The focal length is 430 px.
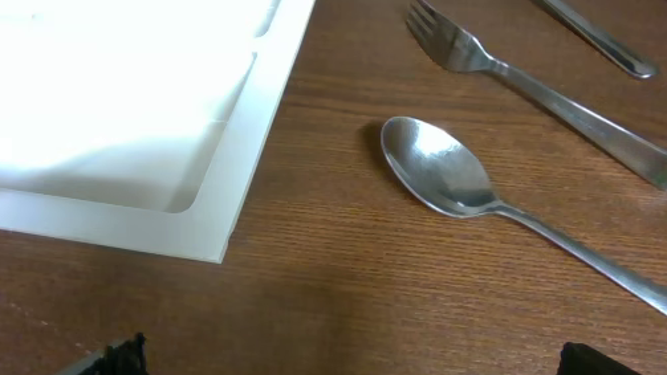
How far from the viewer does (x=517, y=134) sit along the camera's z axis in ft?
0.785

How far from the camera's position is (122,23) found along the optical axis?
1.048ft

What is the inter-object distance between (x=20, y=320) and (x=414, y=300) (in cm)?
17.9

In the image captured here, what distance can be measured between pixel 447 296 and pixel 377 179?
0.071 metres

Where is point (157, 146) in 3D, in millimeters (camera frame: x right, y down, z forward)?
(-99, -23, 247)

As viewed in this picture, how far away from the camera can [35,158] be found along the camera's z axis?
0.814 feet

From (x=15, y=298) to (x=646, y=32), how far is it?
0.398 m

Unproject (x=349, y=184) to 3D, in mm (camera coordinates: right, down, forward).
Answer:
(9, -1, 227)

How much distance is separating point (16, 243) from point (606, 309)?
283mm

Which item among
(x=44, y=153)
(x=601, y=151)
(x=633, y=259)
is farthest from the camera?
(x=44, y=153)

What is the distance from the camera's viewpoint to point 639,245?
0.652 ft

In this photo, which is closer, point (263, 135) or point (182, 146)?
point (263, 135)

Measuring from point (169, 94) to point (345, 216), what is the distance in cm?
13.6

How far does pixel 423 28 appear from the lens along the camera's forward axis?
0.289 meters

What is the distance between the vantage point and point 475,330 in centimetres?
18.2

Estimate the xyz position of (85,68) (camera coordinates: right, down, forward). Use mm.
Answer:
(-144, -69, 256)

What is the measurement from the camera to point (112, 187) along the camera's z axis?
0.233m

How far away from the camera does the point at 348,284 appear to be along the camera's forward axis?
7.74 inches

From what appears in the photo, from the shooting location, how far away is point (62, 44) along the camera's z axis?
0.243 m

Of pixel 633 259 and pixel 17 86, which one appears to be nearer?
pixel 633 259

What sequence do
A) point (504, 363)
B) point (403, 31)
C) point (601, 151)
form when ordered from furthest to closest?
point (403, 31)
point (601, 151)
point (504, 363)

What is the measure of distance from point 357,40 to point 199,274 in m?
0.182

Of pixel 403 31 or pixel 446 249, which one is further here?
pixel 403 31
